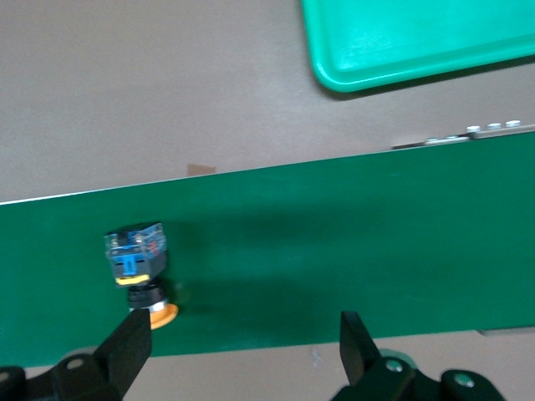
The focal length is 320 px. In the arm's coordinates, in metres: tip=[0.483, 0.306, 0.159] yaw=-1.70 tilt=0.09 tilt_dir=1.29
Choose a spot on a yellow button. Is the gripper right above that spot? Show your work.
Yellow button: at (138, 271)
Spot straight below the gripper: (265, 265)
Gap right in the picture ≈ -0.085 m
Gap up in the picture ≈ 0.005 m
Picture right, in the arm's axes = (cos(yaw), sin(yaw)) = (cos(-1.70), sin(-1.70)) = (-0.129, -0.992)
Picture up, in the arm's axes = (-sin(yaw), cos(yaw)) = (0.992, -0.129)
Move = gap right · picture right + gap up · picture up = -0.085 · (-0.129, -0.992) + 0.005 · (0.992, -0.129) = (0.016, 0.084) m
Target = tip + move = (0.483, 0.306) + (0.016, 0.084) = (0.499, 0.390) m
Distance to move = √(0.016² + 0.084²) = 0.086 m
Lined up (within 0.02 m)? 0.086 ≥ 0.02, so no
